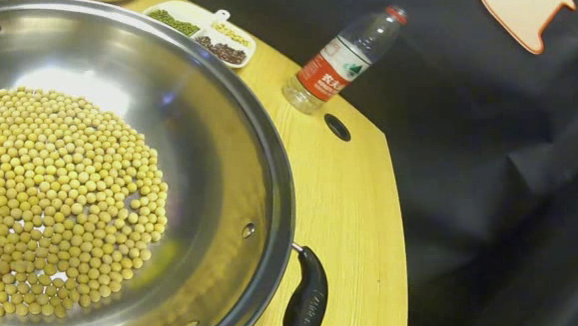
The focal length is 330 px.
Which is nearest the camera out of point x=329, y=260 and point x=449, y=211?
Point x=329, y=260.
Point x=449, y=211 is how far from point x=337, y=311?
61.3 cm.
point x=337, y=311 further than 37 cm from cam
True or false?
False.
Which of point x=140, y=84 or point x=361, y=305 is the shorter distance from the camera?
Point x=140, y=84.
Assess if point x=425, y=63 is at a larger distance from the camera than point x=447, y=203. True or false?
False.
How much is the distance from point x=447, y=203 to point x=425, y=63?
38.4 cm.
